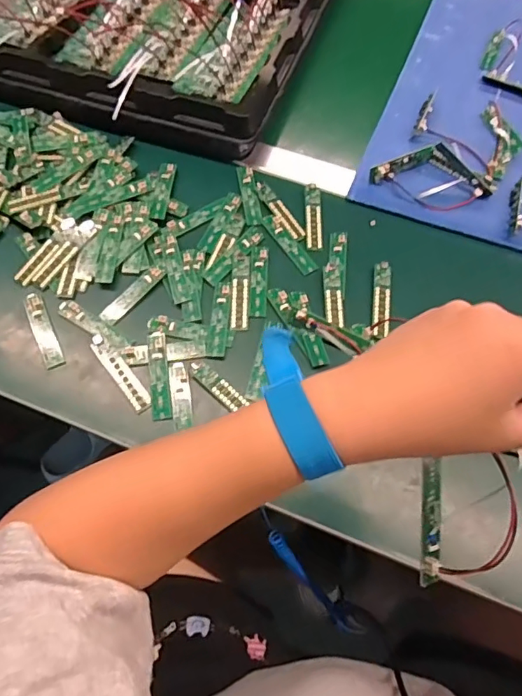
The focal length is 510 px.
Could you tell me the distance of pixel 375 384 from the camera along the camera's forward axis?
0.753 feet

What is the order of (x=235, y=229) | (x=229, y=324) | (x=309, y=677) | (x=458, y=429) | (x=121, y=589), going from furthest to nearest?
(x=235, y=229) > (x=229, y=324) > (x=309, y=677) > (x=121, y=589) > (x=458, y=429)

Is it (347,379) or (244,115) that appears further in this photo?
(244,115)

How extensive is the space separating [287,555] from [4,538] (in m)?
0.28

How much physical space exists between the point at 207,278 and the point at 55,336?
0.522 ft

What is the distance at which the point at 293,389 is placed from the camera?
0.25 m

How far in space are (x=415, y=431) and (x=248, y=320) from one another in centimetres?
29.7

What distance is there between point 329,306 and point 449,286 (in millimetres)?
165

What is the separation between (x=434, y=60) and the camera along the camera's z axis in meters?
0.67

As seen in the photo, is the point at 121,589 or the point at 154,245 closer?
the point at 121,589

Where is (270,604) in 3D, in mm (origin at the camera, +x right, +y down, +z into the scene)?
(11, 313, 622)

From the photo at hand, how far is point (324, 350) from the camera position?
486mm

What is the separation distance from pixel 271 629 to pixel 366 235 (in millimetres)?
476

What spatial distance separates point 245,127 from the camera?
56.1cm

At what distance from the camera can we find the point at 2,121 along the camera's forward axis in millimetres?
603

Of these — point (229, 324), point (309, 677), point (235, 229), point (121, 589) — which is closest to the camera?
point (121, 589)

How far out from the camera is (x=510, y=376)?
211 mm

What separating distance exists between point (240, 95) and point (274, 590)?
1.951ft

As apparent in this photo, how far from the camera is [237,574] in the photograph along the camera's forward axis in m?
0.63

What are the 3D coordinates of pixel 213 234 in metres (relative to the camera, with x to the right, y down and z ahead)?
(-0.051, -0.121, 0.544)

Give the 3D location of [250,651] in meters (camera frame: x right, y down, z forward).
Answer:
(-0.011, 0.322, 0.539)

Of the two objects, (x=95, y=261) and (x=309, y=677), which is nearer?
(x=309, y=677)

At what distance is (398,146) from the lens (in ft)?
1.99
